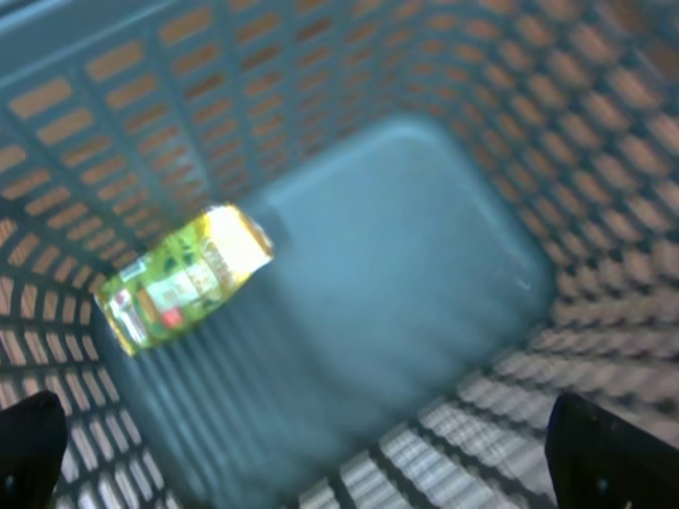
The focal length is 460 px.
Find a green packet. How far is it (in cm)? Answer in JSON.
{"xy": [178, 282], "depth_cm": 35.5}
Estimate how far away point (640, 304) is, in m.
0.298
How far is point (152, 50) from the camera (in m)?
0.208
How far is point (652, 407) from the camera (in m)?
0.217
